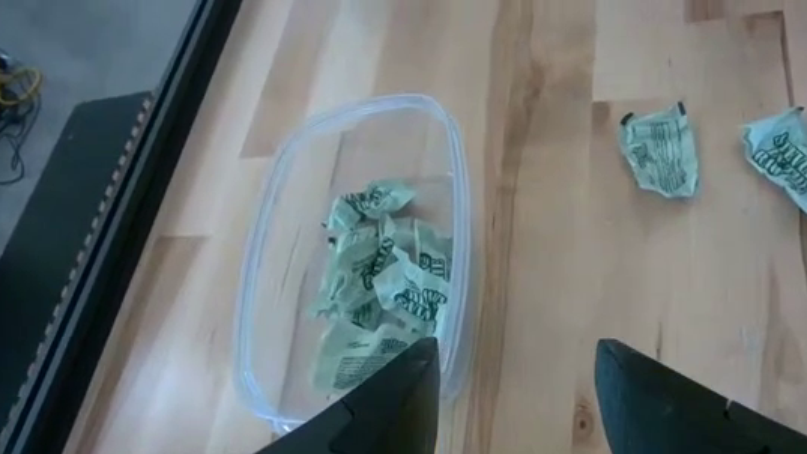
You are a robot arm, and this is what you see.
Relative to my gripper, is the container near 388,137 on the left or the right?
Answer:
left
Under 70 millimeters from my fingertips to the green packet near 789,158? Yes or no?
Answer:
no
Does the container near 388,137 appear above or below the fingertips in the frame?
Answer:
above
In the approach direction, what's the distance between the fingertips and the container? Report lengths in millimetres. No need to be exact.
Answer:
about 188 millimeters
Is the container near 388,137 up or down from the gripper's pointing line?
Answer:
up
